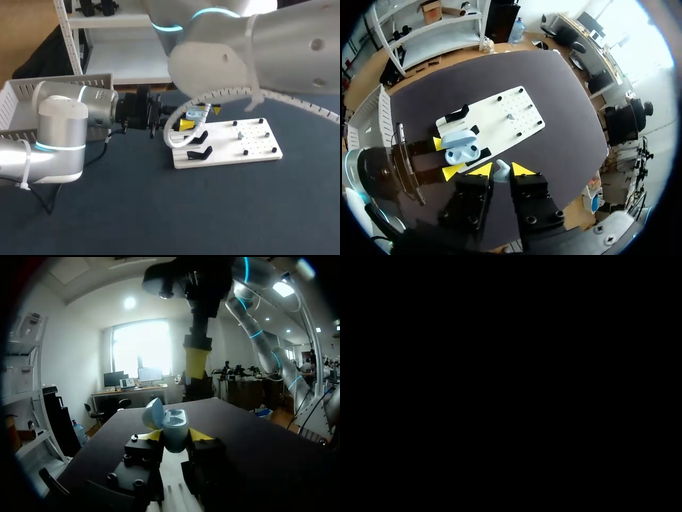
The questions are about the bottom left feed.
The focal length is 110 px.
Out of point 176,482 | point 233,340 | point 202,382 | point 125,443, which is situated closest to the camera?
point 176,482

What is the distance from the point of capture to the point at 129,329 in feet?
8.535

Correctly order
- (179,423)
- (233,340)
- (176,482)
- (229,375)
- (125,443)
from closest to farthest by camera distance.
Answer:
(179,423) < (176,482) < (125,443) < (229,375) < (233,340)

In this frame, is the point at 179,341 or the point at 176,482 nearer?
the point at 176,482

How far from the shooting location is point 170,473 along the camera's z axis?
0.568ft

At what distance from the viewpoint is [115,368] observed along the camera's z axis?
2.716m

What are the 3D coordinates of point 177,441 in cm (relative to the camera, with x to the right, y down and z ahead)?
(0.3, 5.2, 9.8)

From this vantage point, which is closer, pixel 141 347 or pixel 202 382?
pixel 202 382

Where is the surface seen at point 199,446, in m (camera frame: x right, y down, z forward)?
(0.019, 0.045, 0.074)

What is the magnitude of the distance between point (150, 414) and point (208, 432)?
296 mm

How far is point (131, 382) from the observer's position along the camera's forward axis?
2315 mm

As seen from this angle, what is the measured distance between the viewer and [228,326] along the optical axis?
2.504 meters

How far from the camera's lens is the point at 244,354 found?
2.616m

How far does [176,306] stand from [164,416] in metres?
2.748

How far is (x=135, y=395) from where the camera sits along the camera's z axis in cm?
253.0

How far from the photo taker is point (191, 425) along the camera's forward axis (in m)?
0.402

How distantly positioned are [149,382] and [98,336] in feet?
6.539

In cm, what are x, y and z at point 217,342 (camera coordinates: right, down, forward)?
(115.2, -121.0, 270.9)

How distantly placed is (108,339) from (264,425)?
11.530 feet

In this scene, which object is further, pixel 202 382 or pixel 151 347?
pixel 151 347

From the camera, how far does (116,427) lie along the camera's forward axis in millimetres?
415

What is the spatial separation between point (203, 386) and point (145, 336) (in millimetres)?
2077

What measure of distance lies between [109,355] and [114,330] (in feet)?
2.497
